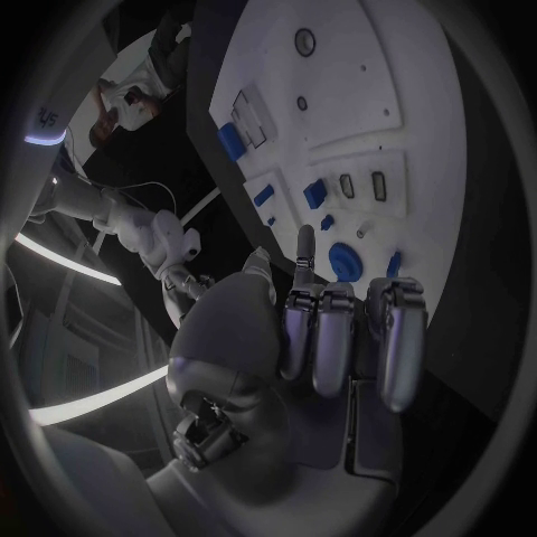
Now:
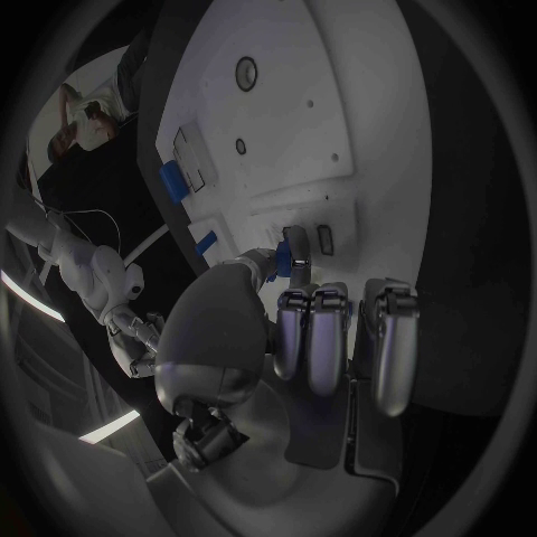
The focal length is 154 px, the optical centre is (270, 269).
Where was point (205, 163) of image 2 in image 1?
[265, 121]
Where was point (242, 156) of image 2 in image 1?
[303, 111]
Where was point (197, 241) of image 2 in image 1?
[252, 196]
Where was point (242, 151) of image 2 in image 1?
[303, 107]
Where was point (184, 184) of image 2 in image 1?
[241, 143]
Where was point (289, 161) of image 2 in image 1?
[346, 115]
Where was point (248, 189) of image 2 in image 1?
[309, 141]
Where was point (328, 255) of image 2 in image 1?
[381, 201]
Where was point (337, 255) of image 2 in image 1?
[389, 201]
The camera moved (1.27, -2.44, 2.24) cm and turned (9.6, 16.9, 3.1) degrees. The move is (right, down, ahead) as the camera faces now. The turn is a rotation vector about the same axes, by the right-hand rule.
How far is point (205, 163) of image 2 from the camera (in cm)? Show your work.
Same point in image 1: (265, 121)
Lens distortion: too large to triangulate
Depth ~ 16.3 cm
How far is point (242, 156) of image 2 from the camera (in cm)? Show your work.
Same point in image 1: (303, 111)
Lens distortion: too large to triangulate
Depth ~ 12.6 cm
